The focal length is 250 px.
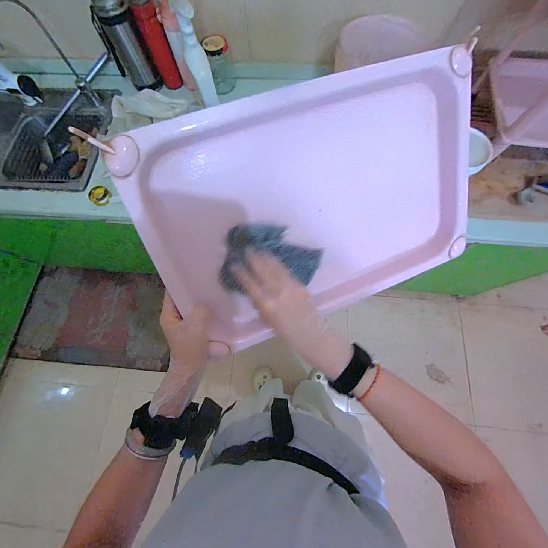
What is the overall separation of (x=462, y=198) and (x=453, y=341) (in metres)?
1.221

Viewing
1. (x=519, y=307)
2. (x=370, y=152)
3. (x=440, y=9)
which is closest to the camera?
(x=370, y=152)

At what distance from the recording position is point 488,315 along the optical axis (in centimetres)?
138.6

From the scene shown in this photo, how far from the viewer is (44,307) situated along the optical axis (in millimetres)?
1446

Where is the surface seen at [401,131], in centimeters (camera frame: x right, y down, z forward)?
(18.4, -20.5, 35.9)

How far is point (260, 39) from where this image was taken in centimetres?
82.2

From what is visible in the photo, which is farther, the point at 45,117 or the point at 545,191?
the point at 45,117

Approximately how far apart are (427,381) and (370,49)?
4.659 feet

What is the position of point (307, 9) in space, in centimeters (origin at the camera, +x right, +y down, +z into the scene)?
(10.3, -82.1, 77.3)

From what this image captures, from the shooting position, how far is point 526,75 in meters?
0.556

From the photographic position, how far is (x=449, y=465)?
254 mm

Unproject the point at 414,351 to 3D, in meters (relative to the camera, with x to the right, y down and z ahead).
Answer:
(0.754, 0.419, 1.337)

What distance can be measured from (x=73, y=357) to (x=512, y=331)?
249.2 cm

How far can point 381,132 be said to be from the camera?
1.179ft

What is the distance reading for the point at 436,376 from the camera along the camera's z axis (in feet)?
4.093

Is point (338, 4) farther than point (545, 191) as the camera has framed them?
Yes

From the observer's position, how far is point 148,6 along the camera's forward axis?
2.314 feet

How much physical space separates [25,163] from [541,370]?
2582 mm

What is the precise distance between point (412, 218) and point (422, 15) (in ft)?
2.600

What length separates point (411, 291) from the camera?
1.436 metres

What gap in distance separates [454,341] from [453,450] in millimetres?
1290

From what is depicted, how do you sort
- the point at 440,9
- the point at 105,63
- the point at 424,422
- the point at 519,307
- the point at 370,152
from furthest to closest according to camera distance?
the point at 519,307, the point at 105,63, the point at 440,9, the point at 370,152, the point at 424,422
